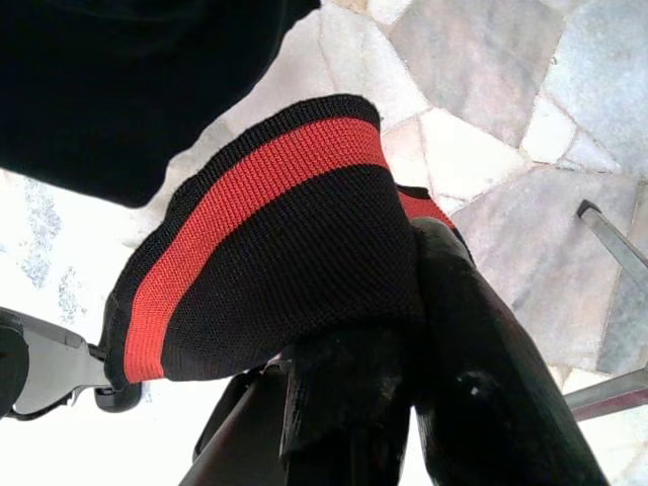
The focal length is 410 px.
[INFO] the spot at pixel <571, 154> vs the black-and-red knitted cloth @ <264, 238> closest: the black-and-red knitted cloth @ <264, 238>
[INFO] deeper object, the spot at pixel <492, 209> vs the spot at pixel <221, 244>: the spot at pixel <492, 209>
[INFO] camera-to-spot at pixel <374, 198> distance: 2.5 inches
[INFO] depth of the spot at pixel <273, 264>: 2.5 inches
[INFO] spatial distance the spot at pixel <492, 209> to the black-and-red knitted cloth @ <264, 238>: 27.3 inches
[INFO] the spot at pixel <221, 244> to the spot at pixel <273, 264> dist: 0.5 inches
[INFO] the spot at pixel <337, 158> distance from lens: 2.5 inches
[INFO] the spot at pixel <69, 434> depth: 26.1 inches
